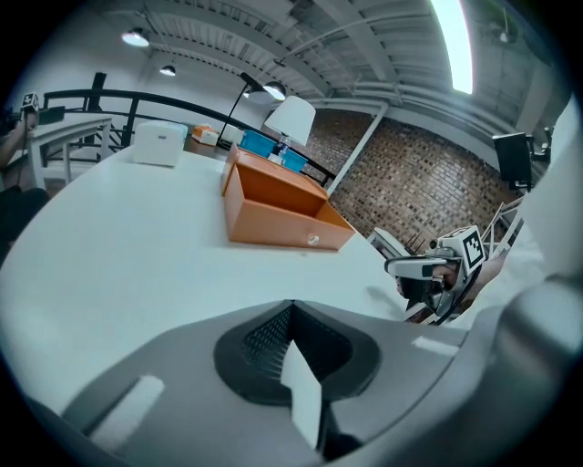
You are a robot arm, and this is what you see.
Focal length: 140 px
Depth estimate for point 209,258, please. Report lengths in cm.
12.8 cm.
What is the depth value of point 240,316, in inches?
2.9 in.
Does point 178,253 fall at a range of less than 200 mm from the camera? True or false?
True.
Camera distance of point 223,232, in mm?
168 mm.
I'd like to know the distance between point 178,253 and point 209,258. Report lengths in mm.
32 mm.
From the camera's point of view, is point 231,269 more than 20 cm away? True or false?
False.
